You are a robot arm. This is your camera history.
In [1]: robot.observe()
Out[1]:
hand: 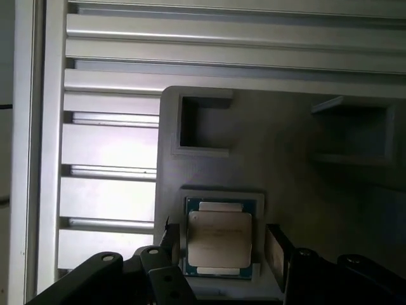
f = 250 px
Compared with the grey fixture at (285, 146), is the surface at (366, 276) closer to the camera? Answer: Yes
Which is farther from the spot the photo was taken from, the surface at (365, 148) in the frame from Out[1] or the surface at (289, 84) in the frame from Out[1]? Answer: The surface at (289, 84) in the frame from Out[1]
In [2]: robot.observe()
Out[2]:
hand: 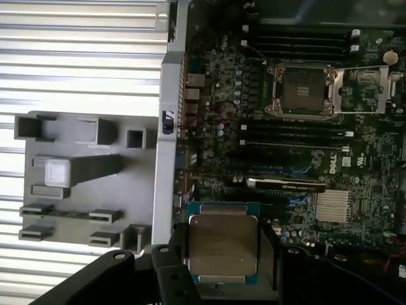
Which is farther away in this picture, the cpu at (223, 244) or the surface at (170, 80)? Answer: The surface at (170, 80)
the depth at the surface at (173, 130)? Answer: 8.5 inches
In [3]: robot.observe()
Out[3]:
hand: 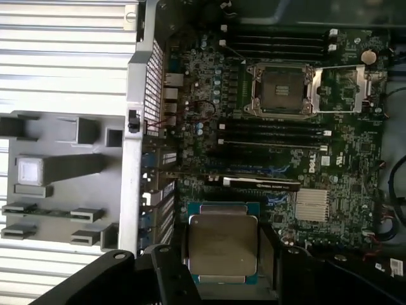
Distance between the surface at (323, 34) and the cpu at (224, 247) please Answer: 13.0 inches
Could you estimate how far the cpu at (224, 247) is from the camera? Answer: 6.2 inches
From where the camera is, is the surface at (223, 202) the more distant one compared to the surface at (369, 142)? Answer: No
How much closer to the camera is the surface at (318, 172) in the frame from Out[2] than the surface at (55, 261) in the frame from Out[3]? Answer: 2.3 inches
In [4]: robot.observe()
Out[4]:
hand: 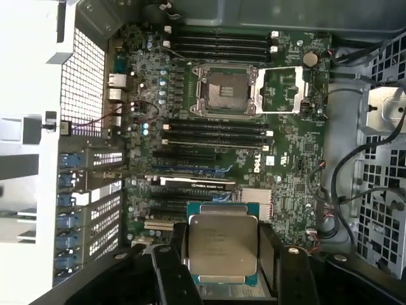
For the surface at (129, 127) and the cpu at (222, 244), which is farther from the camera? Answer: The surface at (129, 127)
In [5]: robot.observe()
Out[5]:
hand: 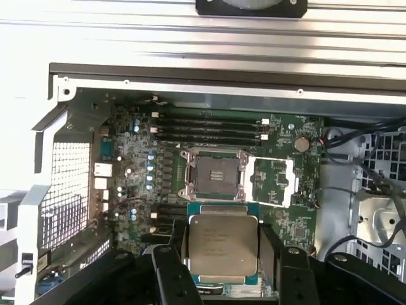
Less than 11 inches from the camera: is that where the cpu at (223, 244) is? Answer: Yes
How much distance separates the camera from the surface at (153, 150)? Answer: 13.9 inches
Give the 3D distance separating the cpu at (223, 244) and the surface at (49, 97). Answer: 7.1 inches
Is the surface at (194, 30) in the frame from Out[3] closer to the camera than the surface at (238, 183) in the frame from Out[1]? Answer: No
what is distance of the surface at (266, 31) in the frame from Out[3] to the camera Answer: 13.9 inches
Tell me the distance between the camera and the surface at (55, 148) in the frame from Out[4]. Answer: 8.5 inches
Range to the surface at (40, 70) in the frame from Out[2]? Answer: 15.7 inches
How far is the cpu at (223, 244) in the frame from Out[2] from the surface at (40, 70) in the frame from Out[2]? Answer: 16.3 inches
